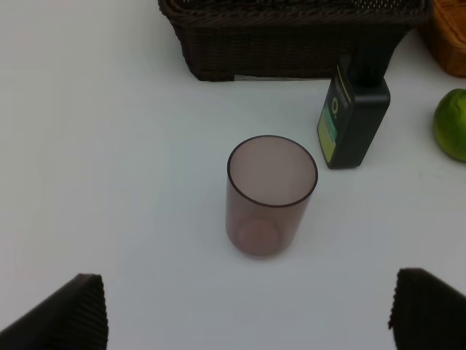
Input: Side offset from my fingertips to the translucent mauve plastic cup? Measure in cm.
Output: 3 right
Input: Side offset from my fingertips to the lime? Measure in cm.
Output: 23 right
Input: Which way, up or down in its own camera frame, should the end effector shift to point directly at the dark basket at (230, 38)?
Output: up
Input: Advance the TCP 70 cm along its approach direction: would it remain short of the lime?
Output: nope
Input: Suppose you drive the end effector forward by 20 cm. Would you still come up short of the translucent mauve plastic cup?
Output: yep
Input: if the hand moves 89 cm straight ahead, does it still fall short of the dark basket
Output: nope
